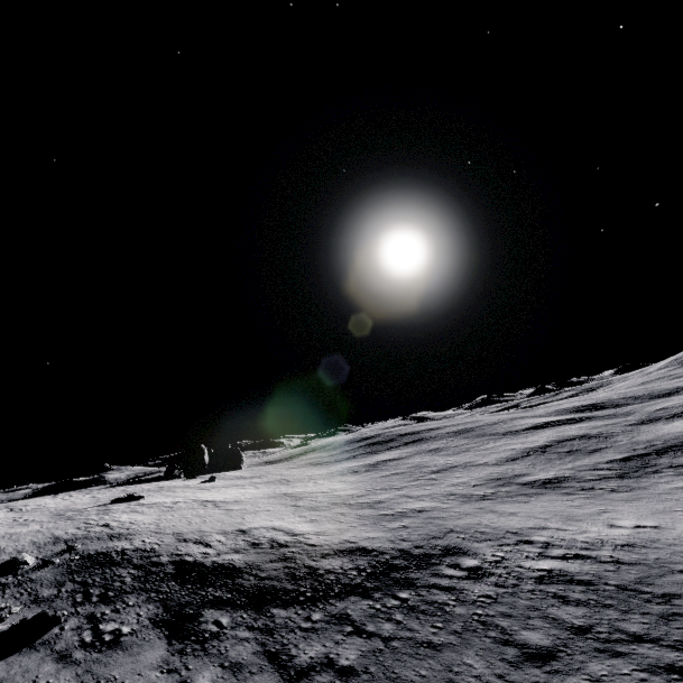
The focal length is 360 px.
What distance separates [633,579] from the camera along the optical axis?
14135mm

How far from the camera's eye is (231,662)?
14028mm

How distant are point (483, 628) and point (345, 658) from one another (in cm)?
529

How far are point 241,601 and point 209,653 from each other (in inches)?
144

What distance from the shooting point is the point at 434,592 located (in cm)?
1634

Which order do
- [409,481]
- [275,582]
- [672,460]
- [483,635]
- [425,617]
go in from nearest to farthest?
[483,635], [425,617], [275,582], [672,460], [409,481]

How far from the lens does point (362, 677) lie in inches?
475

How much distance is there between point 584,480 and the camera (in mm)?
28708

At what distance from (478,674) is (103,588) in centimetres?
2042

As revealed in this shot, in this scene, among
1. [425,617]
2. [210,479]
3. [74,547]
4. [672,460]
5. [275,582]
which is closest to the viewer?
[425,617]

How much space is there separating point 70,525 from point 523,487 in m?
38.4

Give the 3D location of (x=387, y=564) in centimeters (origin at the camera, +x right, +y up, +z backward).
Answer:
(263, -1277, -2005)

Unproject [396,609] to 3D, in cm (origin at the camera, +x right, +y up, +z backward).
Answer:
(246, -1198, -1565)

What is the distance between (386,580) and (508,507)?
12.2m

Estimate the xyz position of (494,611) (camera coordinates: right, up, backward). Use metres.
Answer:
(6.12, -10.92, -14.05)

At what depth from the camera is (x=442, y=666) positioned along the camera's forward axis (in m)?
11.8

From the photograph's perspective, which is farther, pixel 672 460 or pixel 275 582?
pixel 672 460

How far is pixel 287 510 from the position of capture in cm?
3440

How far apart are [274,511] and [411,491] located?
13.6 metres

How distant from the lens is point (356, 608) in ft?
53.3

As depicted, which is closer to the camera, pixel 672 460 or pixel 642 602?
pixel 642 602

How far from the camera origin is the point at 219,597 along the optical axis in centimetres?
1894

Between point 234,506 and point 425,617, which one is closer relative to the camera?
point 425,617
